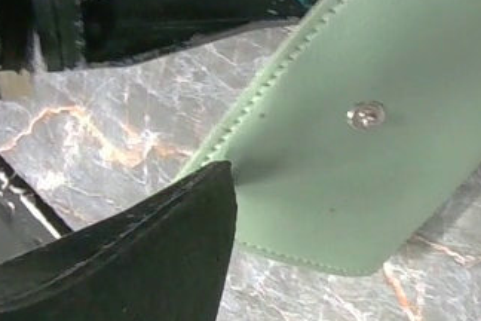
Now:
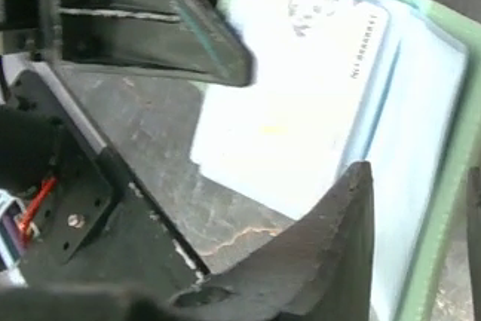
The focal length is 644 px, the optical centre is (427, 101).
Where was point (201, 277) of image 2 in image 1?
[2, 181]
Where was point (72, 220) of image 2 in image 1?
out of view
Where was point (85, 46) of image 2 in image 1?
moved
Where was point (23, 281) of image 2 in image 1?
out of view
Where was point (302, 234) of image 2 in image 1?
on the gripper
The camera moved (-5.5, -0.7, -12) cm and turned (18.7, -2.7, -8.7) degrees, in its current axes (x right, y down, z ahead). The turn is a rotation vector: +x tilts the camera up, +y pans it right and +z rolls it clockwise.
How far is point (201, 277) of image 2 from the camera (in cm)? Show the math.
Same point in image 1: (2, 181)
Lens distortion: small
Corrected for the turn = (2, 181) rotated by (-18.7, 2.7, 8.7) degrees = (-12, 335)
Shift in x = -12 − 201 = -213 px
Pixels from centre = -12 − 427 = -439 px
Depth = (focal length × move right − pixels from centre × move ahead) ÷ shift = (644 × (-5.5) − (-439) × (-12)) ÷ (-213) = (-3542 − 5268) ÷ (-213) = -8810 ÷ (-213) = 41.4 cm
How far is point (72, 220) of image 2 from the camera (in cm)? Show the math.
Same point in image 1: out of view, so can't triangulate
Estimated depth ≈ 47.1 cm
